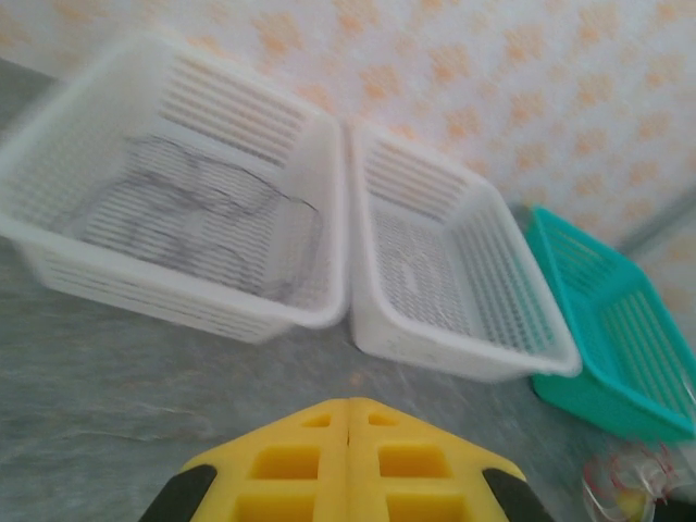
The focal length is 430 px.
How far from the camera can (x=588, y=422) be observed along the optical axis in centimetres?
57.2

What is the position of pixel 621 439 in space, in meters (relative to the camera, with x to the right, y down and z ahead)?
(0.382, 0.244, 0.581)

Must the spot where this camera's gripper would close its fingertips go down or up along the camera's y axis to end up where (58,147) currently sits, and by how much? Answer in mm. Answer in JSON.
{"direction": "up", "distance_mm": 122}

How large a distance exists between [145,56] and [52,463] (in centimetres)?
41.9

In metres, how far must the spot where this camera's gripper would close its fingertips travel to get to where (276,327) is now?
0.273

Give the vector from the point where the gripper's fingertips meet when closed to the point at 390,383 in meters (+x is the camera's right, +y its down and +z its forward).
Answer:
(0.050, 0.094, 0.360)

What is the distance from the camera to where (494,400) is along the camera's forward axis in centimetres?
51.2

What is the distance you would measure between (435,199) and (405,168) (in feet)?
0.255

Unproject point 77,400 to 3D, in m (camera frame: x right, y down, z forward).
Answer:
(-0.191, 0.100, 0.305)

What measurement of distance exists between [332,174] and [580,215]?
1.812ft

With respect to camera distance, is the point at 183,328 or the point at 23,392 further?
the point at 183,328

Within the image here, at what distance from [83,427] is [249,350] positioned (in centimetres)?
14.3

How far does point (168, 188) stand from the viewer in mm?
473

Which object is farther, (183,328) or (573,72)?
(573,72)

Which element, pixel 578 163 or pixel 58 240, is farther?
pixel 578 163

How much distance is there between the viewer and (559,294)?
545 millimetres

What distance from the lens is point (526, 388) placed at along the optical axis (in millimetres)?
556

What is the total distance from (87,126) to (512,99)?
0.531 meters

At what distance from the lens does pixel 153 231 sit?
0.428 meters

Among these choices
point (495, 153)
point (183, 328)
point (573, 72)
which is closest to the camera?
point (183, 328)

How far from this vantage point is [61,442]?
286 millimetres

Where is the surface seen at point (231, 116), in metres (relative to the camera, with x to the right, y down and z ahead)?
(-0.142, -0.185, 0.542)

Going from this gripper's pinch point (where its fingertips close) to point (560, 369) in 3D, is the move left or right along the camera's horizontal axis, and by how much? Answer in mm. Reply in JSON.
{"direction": "right", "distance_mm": 222}

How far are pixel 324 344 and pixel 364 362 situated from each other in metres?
0.048

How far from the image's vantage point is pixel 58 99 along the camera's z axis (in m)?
0.334

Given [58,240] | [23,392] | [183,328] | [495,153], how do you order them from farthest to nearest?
[495,153] → [183,328] → [23,392] → [58,240]

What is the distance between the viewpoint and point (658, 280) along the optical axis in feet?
2.649
